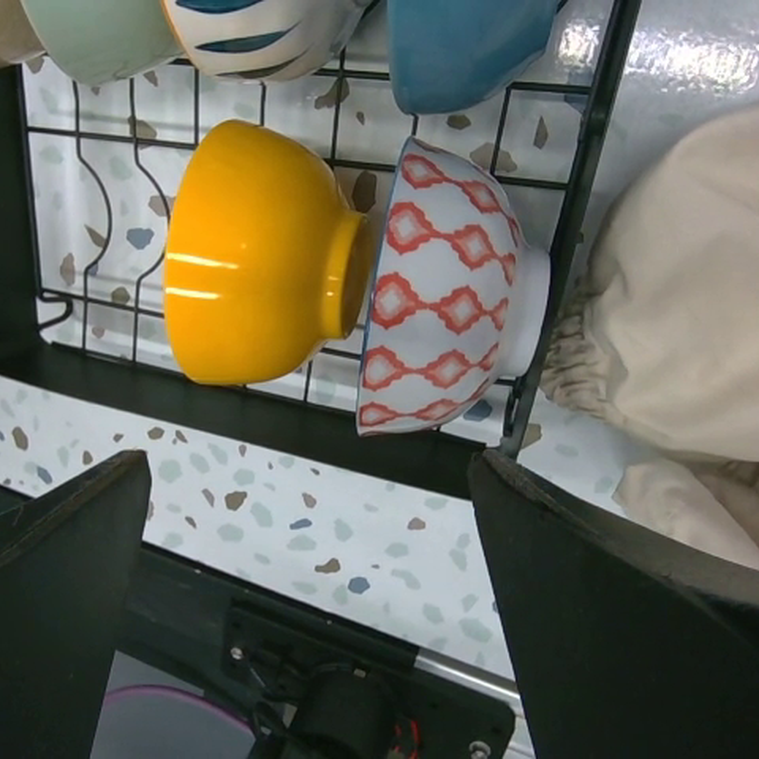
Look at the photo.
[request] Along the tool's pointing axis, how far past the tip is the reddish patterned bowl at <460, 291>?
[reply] 6.6 cm or so.
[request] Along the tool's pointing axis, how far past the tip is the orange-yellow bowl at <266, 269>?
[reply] 9.2 cm or so.
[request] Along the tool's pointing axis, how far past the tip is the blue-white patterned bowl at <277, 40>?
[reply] 13.8 cm or so.
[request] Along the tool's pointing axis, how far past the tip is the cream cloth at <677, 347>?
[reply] 7.0 cm or so.
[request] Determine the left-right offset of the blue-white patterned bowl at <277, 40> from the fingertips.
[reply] 1.1 cm left or so.
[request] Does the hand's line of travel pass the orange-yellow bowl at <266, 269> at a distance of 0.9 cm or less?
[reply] No.
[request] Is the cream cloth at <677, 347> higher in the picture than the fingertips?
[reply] Yes.
